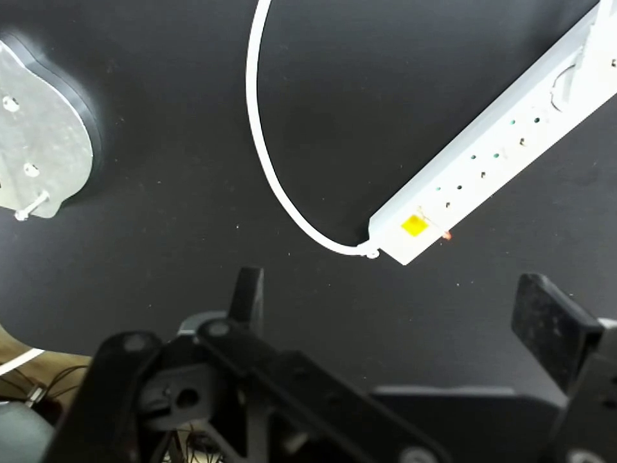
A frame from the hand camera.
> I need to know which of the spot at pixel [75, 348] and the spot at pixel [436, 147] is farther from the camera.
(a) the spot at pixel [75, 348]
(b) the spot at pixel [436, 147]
a
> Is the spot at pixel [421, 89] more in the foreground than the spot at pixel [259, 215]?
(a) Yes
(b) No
a
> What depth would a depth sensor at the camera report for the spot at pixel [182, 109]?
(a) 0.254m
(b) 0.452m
b
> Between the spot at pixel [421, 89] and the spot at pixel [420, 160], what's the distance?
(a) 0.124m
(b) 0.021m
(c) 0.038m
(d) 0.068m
d
